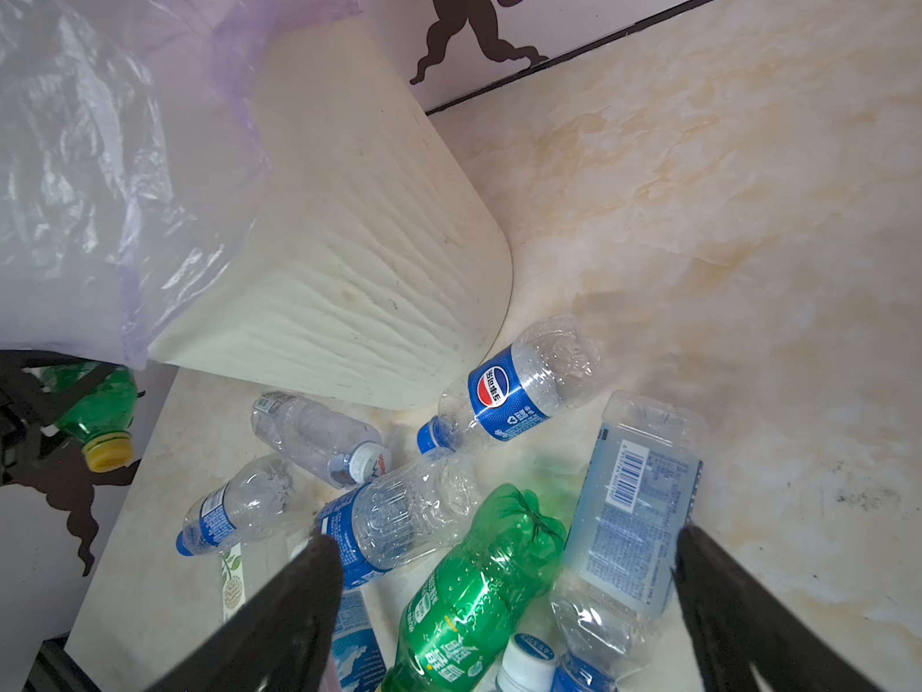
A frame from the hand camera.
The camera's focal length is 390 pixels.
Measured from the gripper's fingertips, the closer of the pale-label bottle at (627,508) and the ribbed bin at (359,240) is the pale-label bottle.
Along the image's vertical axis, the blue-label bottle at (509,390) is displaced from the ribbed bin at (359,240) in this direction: down.
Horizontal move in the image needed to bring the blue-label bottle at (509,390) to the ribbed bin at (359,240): left.
